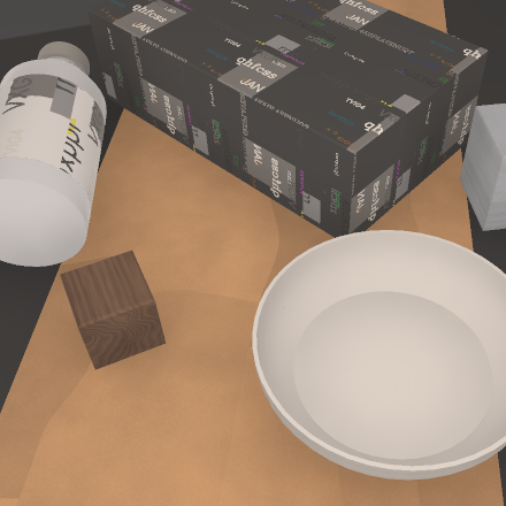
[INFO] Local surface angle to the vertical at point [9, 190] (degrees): 0°
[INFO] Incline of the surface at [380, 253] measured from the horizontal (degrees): 66°
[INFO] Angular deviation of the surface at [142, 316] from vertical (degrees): 0°
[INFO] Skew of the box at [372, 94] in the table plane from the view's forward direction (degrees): 42°
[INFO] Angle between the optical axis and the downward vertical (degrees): 43°
